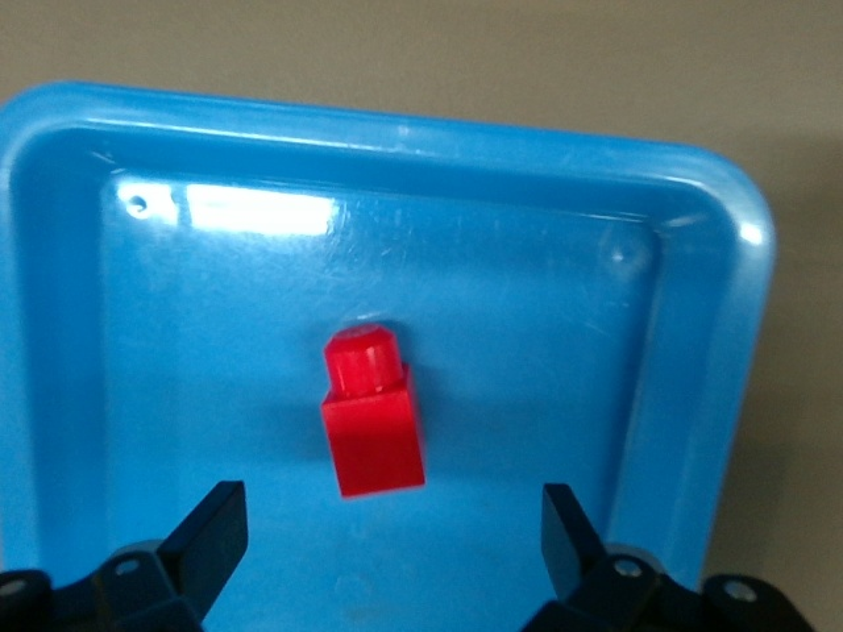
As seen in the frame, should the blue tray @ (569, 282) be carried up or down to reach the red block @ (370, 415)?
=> Down.
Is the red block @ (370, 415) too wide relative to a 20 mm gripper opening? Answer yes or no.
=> Yes.
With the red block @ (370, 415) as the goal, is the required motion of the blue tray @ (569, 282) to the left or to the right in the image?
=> Left.
